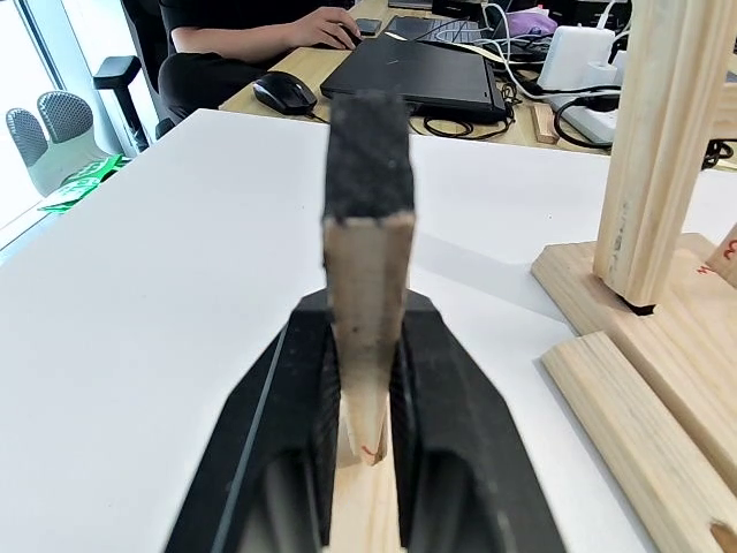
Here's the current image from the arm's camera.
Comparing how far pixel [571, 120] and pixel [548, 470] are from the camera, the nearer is pixel [548, 470].
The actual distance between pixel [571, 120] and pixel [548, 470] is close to fifty centimetres.
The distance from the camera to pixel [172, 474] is sixteen centimetres.
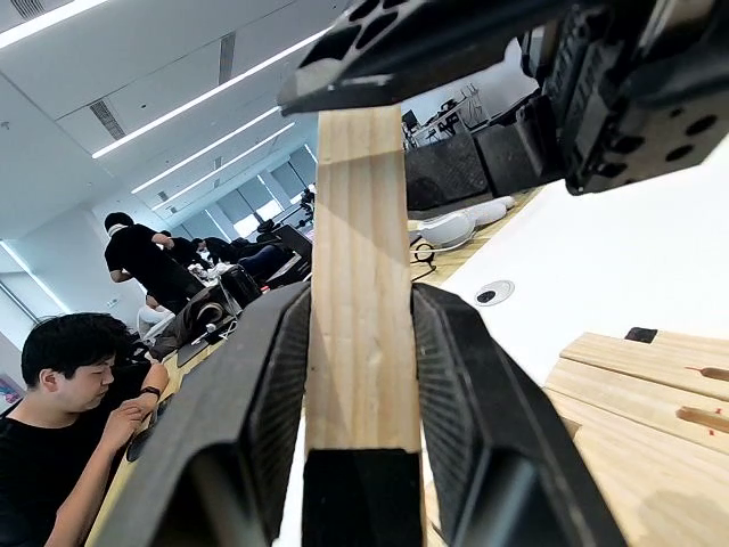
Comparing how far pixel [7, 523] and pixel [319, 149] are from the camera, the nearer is pixel [319, 149].
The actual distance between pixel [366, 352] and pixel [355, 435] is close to two centimetres.
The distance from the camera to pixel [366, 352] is nine centimetres.
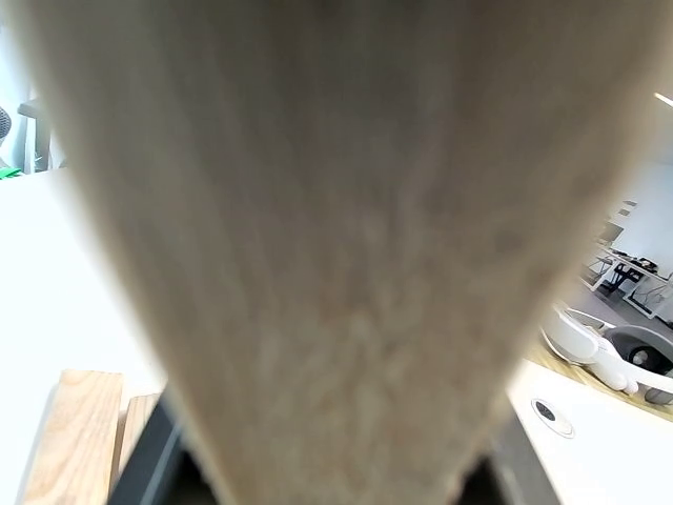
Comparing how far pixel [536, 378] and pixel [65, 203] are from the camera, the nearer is pixel [65, 203].
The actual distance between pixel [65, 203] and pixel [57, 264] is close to thirteen centimetres.
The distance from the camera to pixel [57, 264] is twenty-nine centimetres.
